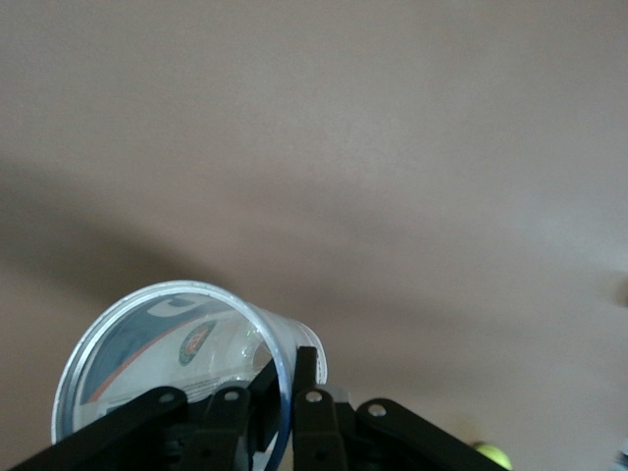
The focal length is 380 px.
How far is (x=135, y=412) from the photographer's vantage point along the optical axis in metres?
0.11

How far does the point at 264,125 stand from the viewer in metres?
0.36

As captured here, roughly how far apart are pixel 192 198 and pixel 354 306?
23.7cm

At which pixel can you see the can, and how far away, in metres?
(148, 359), 0.171 metres

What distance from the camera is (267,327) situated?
0.13 m

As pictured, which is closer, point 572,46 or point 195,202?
point 195,202

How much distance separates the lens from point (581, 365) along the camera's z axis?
0.76 metres

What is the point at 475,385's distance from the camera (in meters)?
0.64

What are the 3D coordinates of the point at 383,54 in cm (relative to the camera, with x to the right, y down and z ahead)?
(6.6, -18.6, 38.0)

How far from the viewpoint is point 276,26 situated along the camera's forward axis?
0.33 meters

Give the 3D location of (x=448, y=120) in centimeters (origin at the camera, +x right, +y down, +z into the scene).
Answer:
(15.2, -13.8, 43.8)

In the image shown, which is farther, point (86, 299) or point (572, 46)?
point (572, 46)

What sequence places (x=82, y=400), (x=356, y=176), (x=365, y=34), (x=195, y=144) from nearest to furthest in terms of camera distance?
(x=82, y=400), (x=195, y=144), (x=365, y=34), (x=356, y=176)

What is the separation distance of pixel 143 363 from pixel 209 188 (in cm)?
21.8

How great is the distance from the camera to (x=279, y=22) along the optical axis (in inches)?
13.09

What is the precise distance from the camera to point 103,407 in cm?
14.5

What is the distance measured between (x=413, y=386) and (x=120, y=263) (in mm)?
444

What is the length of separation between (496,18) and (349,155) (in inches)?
8.88
